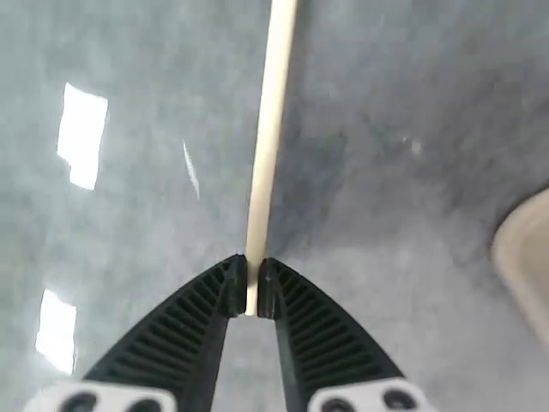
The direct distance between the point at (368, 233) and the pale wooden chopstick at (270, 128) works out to 4.9 centimetres.
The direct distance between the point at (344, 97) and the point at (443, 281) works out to 7.6 centimetres.
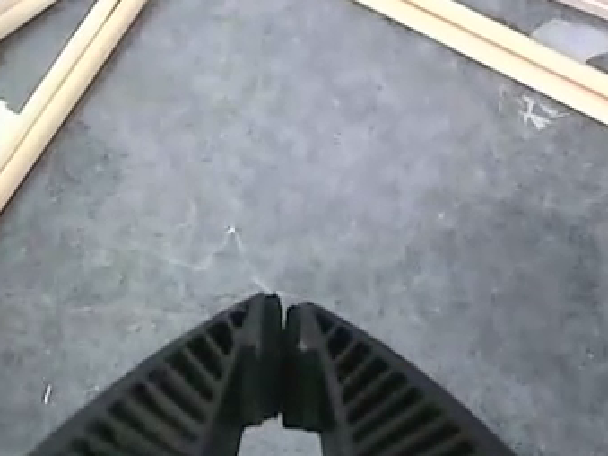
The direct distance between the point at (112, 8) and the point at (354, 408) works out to 16.6 centimetres.
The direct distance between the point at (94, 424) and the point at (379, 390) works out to 3.6 centimetres.
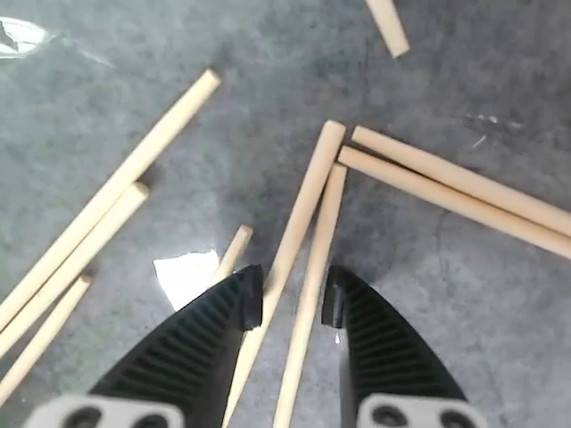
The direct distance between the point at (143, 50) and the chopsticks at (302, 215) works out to 6.2 centimetres.
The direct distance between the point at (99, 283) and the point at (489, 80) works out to 13.0 centimetres.
